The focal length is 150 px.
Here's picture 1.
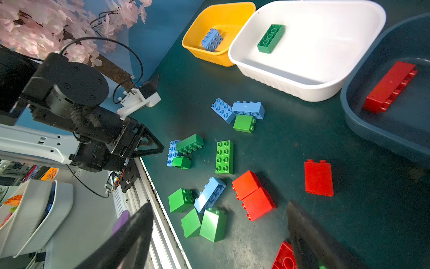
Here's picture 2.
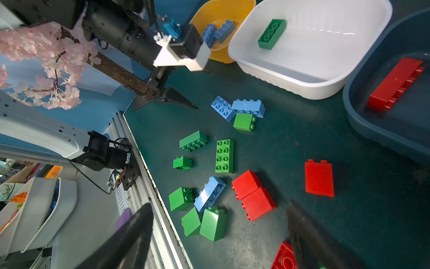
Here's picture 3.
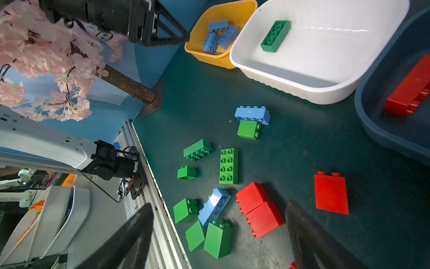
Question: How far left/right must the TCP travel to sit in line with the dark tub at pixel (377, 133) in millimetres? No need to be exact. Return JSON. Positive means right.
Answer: {"right_mm": 167}

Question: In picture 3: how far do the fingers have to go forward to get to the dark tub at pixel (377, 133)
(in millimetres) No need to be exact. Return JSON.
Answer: {"result_mm": 70}

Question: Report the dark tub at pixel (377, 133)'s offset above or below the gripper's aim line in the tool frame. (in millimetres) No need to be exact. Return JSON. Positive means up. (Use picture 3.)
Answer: {"up_mm": 10}

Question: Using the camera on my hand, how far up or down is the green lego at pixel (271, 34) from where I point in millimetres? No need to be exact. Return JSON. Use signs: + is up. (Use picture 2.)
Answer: {"up_mm": 104}

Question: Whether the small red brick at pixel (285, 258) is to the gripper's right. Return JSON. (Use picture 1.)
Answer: {"result": true}

